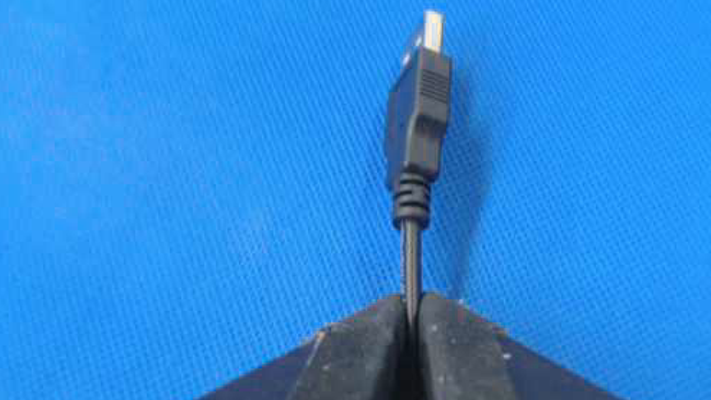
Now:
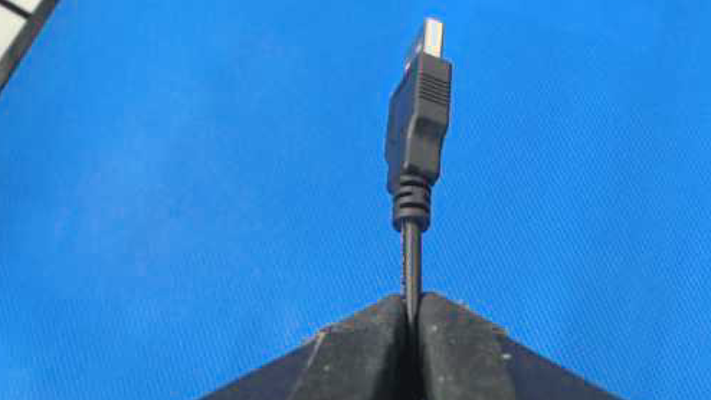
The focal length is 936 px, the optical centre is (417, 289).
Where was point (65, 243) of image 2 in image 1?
out of view
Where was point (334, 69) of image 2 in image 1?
out of view
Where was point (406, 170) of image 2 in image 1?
moved
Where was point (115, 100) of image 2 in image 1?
out of view
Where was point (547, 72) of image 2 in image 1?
out of view
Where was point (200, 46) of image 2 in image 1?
out of view
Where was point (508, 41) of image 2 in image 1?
out of view
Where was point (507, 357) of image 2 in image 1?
on the gripper
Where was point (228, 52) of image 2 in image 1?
out of view
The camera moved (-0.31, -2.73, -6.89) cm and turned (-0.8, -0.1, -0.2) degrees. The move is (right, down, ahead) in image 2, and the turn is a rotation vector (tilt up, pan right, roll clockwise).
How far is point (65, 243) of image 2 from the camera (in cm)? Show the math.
Same point in image 1: out of view, so can't triangulate
Depth by eye ≈ 25.6 cm
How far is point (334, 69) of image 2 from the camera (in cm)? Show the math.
Same point in image 1: out of view, so can't triangulate
Depth by eye ≈ 27.9 cm
